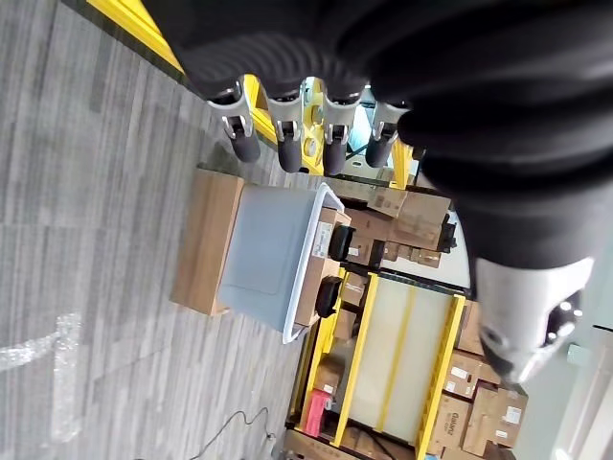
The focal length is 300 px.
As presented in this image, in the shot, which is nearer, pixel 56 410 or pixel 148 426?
pixel 56 410

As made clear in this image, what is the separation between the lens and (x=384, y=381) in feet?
8.823

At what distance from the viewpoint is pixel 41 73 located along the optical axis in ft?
1.933

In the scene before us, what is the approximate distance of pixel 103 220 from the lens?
76.7cm

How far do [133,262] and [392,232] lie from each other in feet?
6.491

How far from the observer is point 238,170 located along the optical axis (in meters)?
1.270

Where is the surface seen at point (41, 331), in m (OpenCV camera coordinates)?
(-0.623, 0.188, 0.683)

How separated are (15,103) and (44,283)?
0.371m

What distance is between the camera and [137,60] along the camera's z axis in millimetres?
767

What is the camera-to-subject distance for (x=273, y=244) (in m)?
0.940

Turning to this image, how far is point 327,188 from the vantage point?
3.008ft

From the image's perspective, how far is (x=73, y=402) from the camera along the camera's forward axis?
79.0 cm

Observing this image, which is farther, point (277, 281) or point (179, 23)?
point (277, 281)

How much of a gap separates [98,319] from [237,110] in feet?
2.983

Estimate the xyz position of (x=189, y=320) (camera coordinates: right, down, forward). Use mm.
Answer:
(-486, 281, 1174)

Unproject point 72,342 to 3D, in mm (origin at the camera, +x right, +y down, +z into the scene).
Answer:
(-610, 237, 757)

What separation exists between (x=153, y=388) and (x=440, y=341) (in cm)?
219.5

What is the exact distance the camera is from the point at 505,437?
7.169 feet

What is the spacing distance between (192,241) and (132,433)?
68.3 cm

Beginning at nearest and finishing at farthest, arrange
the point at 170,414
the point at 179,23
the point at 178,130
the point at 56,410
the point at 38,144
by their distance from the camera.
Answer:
the point at 179,23 < the point at 38,144 < the point at 56,410 < the point at 178,130 < the point at 170,414

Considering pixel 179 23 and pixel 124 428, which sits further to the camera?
pixel 124 428

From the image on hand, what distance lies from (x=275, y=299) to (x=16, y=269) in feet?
1.952

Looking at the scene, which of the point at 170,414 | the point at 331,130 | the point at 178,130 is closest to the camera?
the point at 331,130
